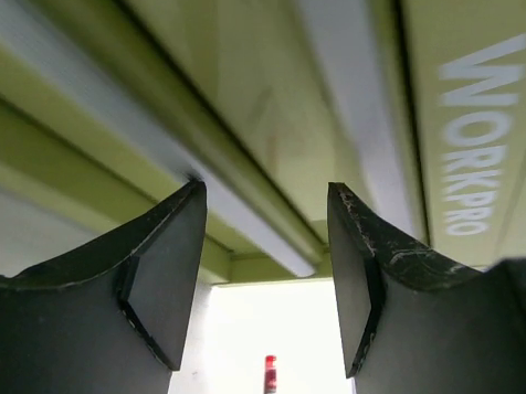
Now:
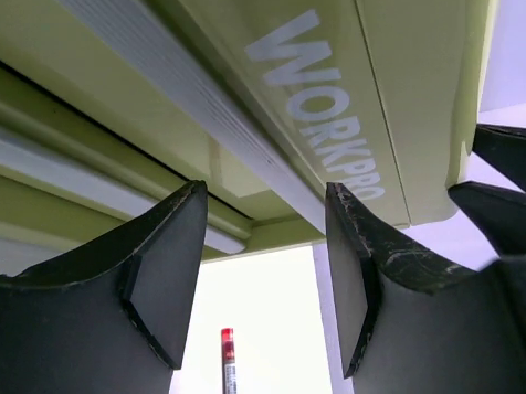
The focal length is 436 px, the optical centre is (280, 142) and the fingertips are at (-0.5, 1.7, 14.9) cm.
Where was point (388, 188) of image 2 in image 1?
[492, 224]
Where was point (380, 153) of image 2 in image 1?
[505, 187]
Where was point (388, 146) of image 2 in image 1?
[514, 180]
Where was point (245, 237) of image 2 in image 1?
[317, 262]
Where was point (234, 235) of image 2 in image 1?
[308, 258]
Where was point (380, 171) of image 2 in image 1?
[495, 206]
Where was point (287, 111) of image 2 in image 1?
[440, 134]
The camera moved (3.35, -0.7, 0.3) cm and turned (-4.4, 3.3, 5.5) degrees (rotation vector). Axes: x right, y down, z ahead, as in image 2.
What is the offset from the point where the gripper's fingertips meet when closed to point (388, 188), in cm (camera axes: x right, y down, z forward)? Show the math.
In image 1: (492, 224)
Lens distortion: small
Without the rotation = (492, 224) rotated by (4.4, -3.3, -5.5) degrees = (465, 169)
Parallax in x = 465 - 388 = 77 px
Pixels from centre = 465 - 280 = 185 px
Depth = (focal length × move right - pixels from centre × move ahead) / parallax = (436 × 3.35 - 185 × 0.3) / 77 = (1460.6 - 55.5) / 77 = 1405.1 / 77 = 18.2 cm
Right of the camera = (x - centre x) × depth / focal length = (388 - 280) × 18.2 / 436 = 4.5 cm
Down from the camera = (y - centre y) × depth / focal length = (188 - 142) × 18.2 / 436 = 1.9 cm
From the fingertips = (right, down, depth) - fingertips = (4.5, 1.9, 18.2) - (-0.5, 1.7, 14.9) = (5.0, 0.2, 3.3) cm
Would the fingertips close on that exact spot? no
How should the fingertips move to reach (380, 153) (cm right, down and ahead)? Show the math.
In image 1: (505, 187)
Lens distortion: small
Without the rotation = (505, 187) rotated by (4.4, -3.3, -5.5) degrees = (475, 133)
Parallax in x = 475 - 380 = 95 px
Pixels from centre = 475 - 280 = 195 px
Depth = (focal length × move right - pixels from centre × move ahead) / parallax = (436 × 3.35 - 195 × 0.3) / 95 = (1460.6 - 58.5) / 95 = 1402.1 / 95 = 14.8 cm
Right of the camera = (x - centre x) × depth / focal length = (380 - 280) × 14.8 / 436 = 3.4 cm
Down from the camera = (y - centre y) × depth / focal length = (153 - 142) × 14.8 / 436 = 0.4 cm
From the fingertips = (right, down, depth) - fingertips = (3.4, 0.4, 14.8) - (-0.5, 1.7, 14.9) = (3.9, -1.3, -0.1) cm
Would the fingertips close on that exact spot? maybe
